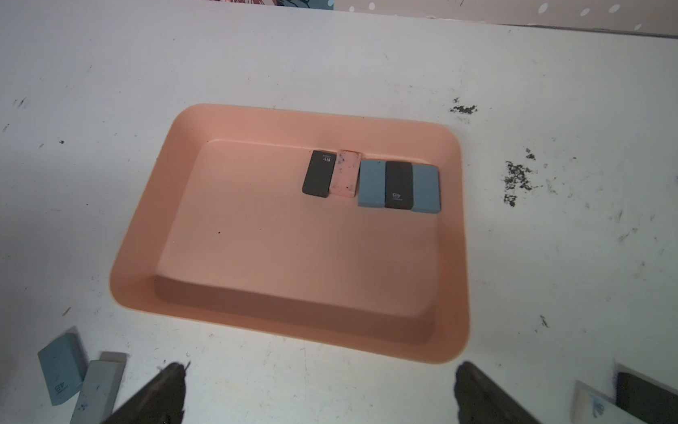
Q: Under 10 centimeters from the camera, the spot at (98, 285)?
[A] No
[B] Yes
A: A
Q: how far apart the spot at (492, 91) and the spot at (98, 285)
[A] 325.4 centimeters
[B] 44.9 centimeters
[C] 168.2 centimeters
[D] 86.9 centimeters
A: B
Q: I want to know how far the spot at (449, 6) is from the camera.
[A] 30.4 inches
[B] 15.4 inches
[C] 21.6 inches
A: B
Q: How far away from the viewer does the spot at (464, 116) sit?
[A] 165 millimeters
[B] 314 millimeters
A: B
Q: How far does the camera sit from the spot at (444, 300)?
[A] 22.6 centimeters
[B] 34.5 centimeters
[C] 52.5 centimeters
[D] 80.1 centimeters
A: A
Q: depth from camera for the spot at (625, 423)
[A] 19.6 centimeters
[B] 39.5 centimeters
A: A
